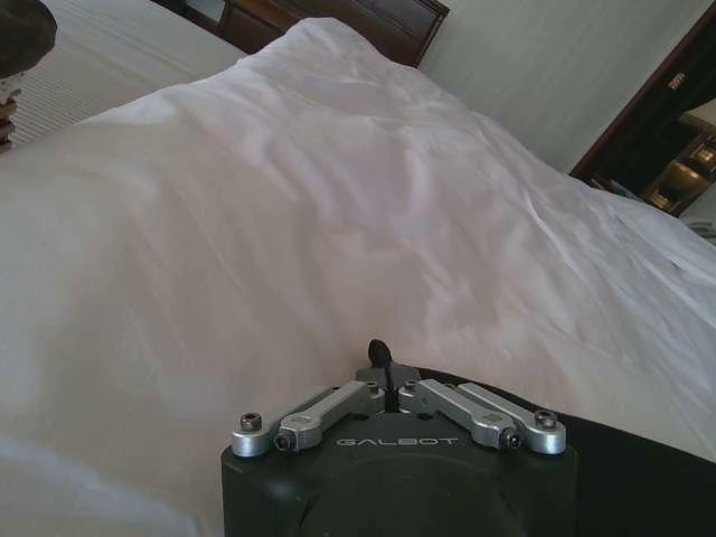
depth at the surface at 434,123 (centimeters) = 79.9
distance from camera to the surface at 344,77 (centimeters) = 69.2
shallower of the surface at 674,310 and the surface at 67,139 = surface at 67,139
